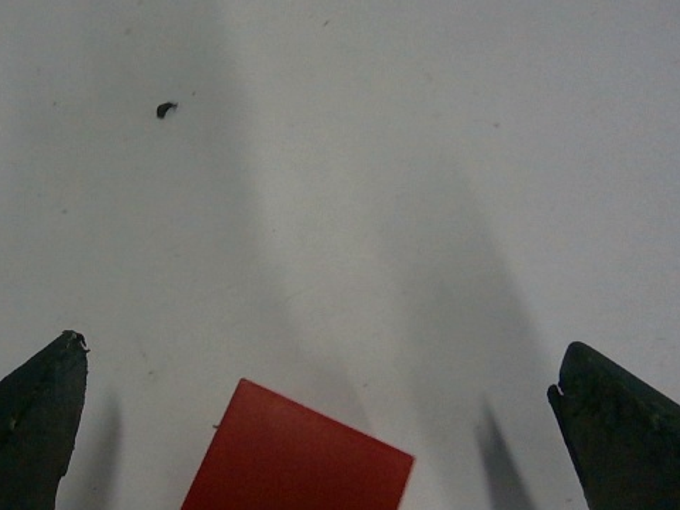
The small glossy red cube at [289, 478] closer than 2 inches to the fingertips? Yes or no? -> yes
